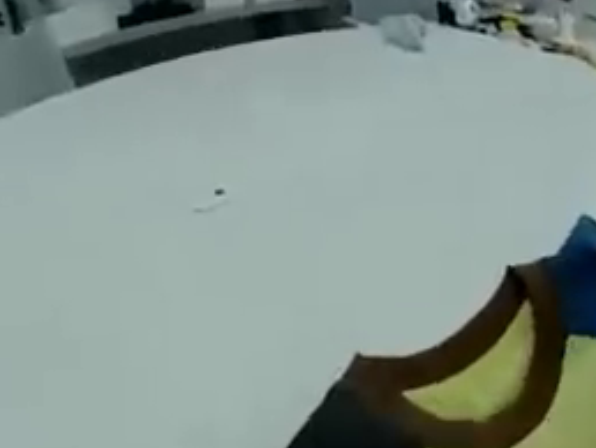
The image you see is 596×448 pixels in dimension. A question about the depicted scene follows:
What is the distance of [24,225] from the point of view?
41.7 cm

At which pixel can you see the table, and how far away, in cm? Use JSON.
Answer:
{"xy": [86, 322], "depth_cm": 29.8}

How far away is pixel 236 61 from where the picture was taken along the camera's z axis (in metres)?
0.91

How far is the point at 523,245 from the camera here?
1.211ft

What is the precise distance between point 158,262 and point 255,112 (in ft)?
1.09

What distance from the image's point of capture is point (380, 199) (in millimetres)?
423

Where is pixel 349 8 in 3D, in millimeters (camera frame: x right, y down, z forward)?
(306, -1099, 2315)

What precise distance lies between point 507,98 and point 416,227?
1.523 feet

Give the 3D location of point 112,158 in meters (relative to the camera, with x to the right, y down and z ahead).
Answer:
(-0.207, -0.082, 0.532)

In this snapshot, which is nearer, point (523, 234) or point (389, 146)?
point (523, 234)

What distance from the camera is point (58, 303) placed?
1.035ft

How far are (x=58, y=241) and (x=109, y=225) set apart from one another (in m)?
0.05

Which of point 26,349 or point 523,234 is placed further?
point 523,234

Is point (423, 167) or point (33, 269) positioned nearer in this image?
point (33, 269)

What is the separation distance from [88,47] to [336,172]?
1.69 meters

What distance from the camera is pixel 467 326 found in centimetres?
24.6

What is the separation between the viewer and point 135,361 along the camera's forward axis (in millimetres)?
268

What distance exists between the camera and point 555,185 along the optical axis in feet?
1.53
